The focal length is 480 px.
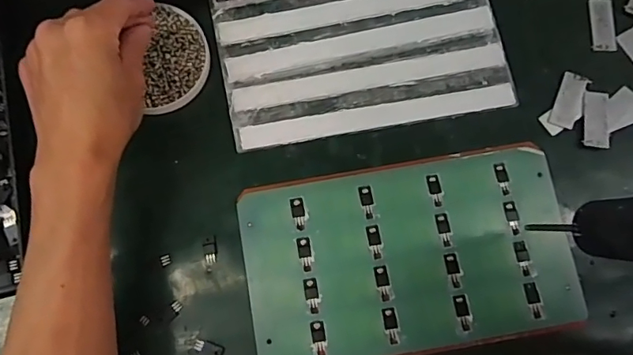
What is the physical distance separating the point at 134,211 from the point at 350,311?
0.650ft

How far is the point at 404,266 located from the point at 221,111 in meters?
0.20

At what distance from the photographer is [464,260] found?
1.209 feet

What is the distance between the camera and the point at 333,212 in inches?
14.87

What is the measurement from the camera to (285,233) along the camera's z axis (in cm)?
37.5

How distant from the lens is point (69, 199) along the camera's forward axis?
1.010ft

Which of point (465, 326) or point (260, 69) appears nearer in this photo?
point (465, 326)

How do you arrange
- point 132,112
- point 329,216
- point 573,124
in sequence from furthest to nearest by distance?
point 573,124 → point 329,216 → point 132,112

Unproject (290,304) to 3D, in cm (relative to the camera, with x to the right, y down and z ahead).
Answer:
(-2.0, 9.8, 36.3)

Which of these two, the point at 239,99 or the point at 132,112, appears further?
the point at 239,99

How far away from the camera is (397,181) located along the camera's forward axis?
38.3 centimetres

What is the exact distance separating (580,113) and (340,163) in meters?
0.21

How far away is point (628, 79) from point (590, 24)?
0.204 feet

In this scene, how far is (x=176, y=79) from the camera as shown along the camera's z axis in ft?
1.40

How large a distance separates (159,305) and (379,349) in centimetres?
18.0

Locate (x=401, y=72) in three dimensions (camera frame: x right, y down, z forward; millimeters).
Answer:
(76, -93, 429)

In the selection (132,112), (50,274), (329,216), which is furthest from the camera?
(329,216)

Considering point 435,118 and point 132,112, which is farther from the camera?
point 435,118

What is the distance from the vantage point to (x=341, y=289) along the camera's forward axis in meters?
0.36

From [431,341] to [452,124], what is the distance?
186mm

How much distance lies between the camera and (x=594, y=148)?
408 mm

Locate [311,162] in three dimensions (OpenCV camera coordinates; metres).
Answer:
(-0.004, -0.012, 0.414)

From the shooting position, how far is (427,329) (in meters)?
0.36
